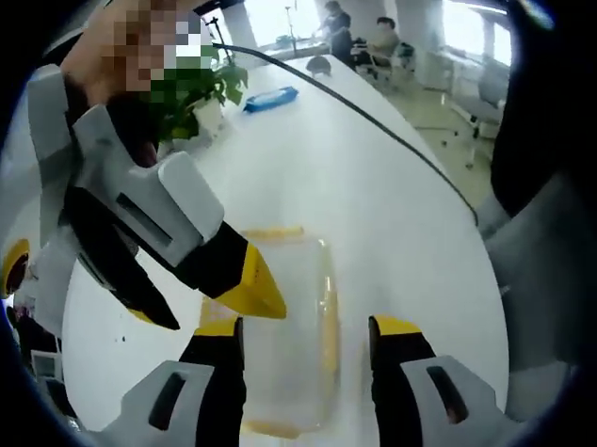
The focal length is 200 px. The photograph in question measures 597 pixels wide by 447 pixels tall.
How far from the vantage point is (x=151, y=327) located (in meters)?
0.217

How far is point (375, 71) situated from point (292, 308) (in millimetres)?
3177

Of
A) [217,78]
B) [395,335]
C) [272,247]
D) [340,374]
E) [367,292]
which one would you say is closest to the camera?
[395,335]

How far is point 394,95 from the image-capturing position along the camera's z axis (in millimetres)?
2110

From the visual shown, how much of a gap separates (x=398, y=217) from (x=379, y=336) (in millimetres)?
204

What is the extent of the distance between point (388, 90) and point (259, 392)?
128.78 inches

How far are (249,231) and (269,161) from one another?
15.8 centimetres

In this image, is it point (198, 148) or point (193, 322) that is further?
point (198, 148)

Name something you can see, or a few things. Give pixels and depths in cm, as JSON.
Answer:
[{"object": "potted plant", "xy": [190, 88], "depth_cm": 36.0}, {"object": "white table", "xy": [394, 197], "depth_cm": 26.5}, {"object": "food container", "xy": [285, 327], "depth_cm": 19.6}]

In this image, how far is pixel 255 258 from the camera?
84mm

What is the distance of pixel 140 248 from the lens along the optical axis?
0.318 m

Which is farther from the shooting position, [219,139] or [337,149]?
[219,139]

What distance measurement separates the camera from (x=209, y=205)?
0.064 m

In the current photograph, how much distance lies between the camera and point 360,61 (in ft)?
6.220

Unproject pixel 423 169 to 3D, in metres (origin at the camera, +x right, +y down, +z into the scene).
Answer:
(0.212, -0.092, 0.283)

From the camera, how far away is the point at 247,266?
80mm

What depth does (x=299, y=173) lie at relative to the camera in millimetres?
331

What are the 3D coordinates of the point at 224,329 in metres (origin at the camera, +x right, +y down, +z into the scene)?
(-0.039, 0.055, 0.088)
